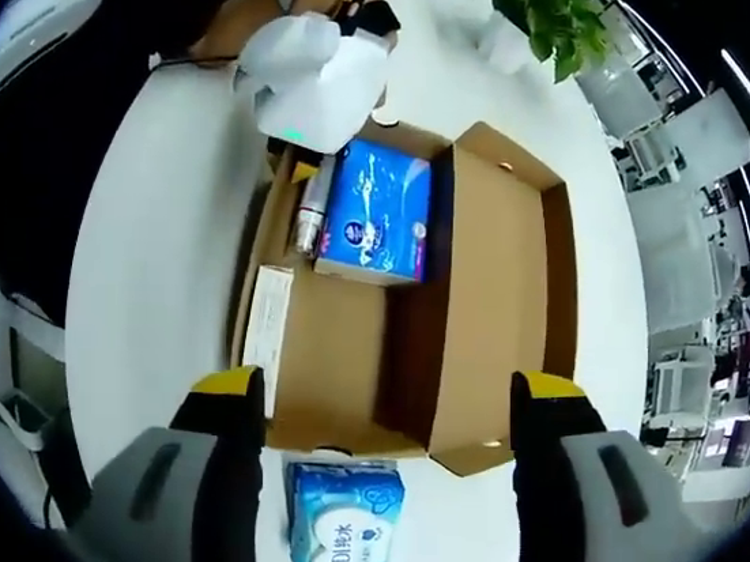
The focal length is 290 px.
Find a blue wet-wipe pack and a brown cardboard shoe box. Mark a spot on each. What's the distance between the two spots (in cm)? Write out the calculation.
Blue wet-wipe pack: pixel (375, 232), depth: about 25.5 cm
Brown cardboard shoe box: pixel (399, 372), depth: about 26.7 cm
Difference across the image: about 14.1 cm
Depth difference = 26.7 - 25.5 = 1.2 cm
Distance = sqrt(difference across the image^2 + depth difference^2) = sqrt(14.1^2 + 1.2^2) = 14.2 cm
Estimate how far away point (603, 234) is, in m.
0.509
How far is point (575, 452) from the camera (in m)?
0.046
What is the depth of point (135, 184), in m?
0.240
